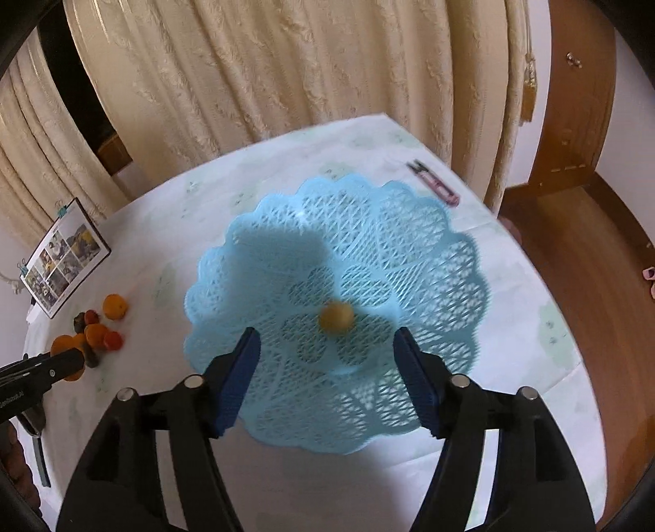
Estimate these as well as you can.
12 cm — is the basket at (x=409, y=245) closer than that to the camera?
No.
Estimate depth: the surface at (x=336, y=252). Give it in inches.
9.3 in.
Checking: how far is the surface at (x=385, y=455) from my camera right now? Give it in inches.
5.2 in.
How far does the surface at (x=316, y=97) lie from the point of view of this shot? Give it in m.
0.492 m.
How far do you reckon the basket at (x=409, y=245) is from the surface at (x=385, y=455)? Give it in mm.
164 mm.
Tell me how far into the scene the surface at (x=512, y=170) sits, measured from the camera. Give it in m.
0.935 m.
